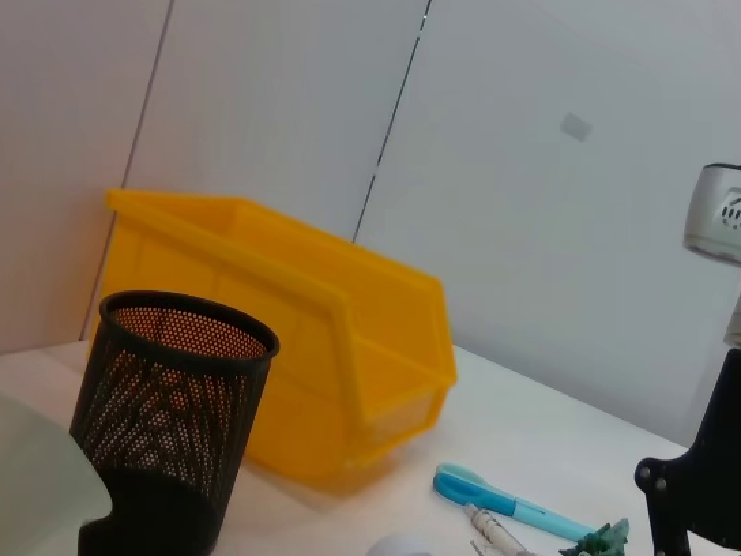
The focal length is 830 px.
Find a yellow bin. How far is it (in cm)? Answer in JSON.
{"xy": [312, 326], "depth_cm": 46.6}
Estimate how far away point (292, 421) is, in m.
0.48
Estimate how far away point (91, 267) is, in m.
0.58
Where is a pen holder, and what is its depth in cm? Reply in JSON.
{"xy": [170, 421], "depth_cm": 35.5}
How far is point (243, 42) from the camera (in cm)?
64.3
